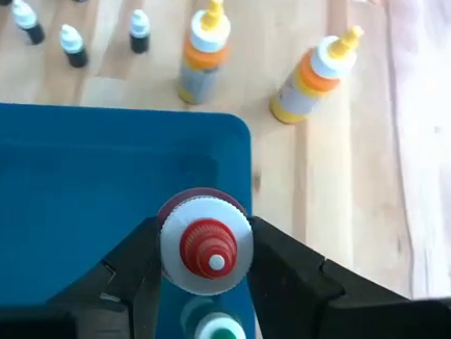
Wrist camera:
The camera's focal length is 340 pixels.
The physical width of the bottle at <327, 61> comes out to 3.4 centimetres.
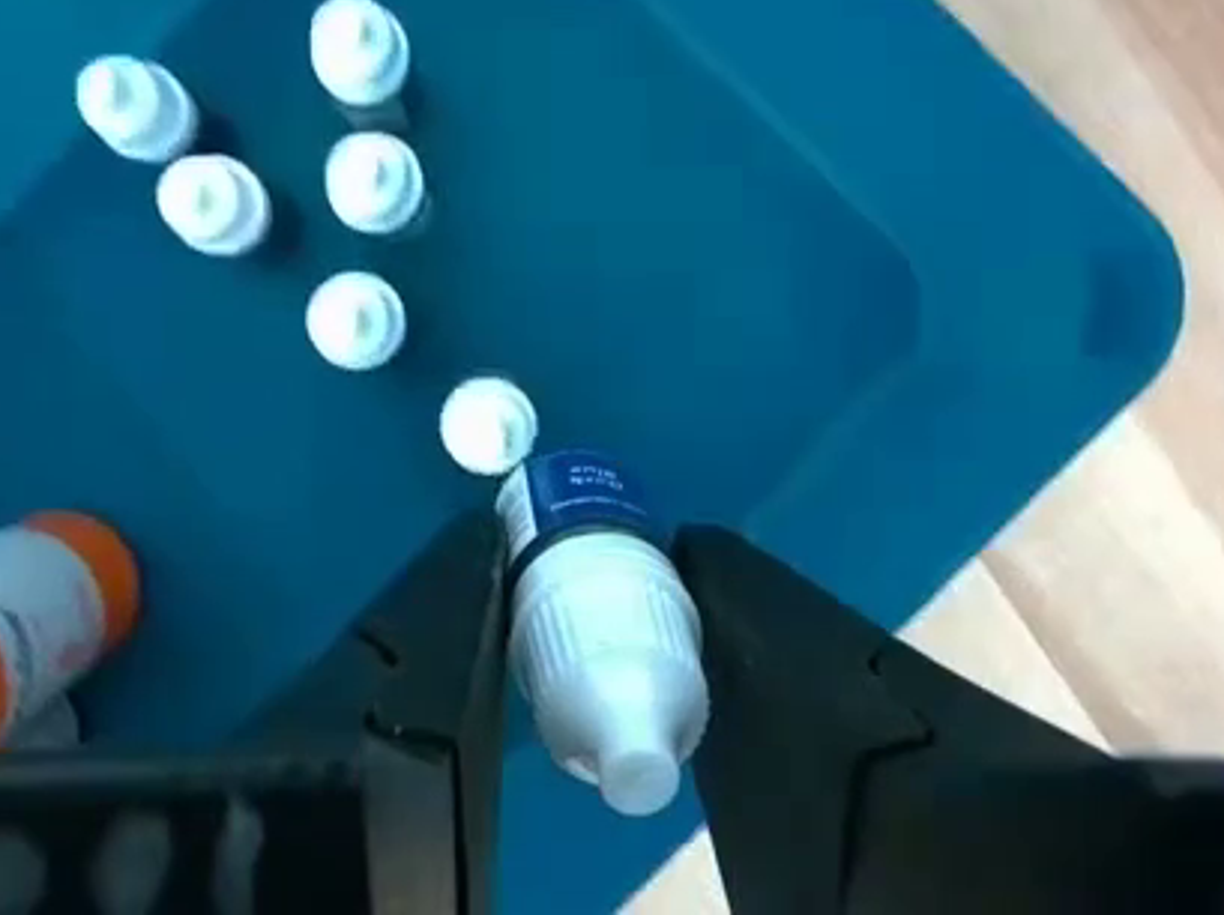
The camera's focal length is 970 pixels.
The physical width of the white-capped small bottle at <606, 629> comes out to 1.7 centimetres.
